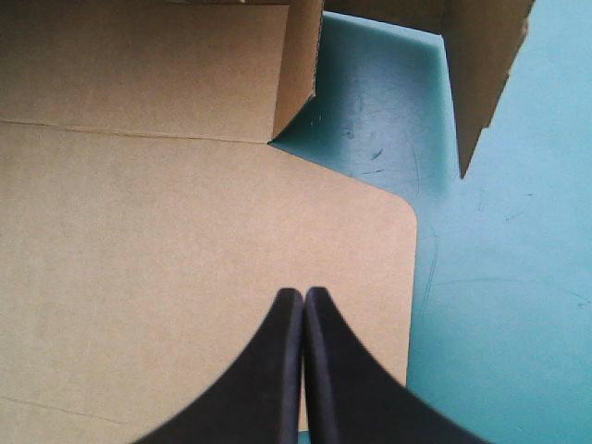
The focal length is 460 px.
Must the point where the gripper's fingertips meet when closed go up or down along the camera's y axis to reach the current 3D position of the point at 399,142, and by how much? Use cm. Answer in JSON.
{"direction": "up", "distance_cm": 6.7}

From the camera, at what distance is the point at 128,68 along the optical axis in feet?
1.057

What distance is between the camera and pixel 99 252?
299 millimetres

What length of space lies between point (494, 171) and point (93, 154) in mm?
257

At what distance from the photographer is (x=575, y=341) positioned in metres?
0.243

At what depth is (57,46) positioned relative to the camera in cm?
33.5

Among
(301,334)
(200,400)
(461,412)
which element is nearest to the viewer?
(200,400)

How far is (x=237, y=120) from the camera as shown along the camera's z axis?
0.301 meters

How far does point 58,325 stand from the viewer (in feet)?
0.964

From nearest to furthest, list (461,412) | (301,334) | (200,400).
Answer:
1. (200,400)
2. (301,334)
3. (461,412)

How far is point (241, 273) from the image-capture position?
0.925 ft

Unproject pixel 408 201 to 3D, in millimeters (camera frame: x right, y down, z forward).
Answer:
(68, 0, 273)

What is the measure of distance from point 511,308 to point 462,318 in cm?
2.6

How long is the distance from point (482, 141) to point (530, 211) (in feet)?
0.157

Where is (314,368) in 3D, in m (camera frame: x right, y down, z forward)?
(0.004, 0.031, 0.086)

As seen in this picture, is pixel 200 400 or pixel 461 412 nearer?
pixel 200 400

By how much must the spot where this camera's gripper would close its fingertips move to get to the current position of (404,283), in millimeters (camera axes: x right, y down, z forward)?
(62, 16, 142)

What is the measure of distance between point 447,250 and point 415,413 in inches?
8.18

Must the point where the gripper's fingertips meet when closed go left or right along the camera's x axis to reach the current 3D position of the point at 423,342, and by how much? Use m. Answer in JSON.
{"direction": "right", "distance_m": 0.070}

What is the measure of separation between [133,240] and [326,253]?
0.126 m

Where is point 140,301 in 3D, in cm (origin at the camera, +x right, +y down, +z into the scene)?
(-9.7, 6.3, 28.9)

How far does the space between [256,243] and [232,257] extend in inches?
0.68

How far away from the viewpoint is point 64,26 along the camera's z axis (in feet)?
1.107

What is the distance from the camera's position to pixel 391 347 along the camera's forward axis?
0.849 ft

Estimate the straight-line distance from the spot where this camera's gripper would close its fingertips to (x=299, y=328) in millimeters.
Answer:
27

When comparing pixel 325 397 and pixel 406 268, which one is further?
pixel 406 268
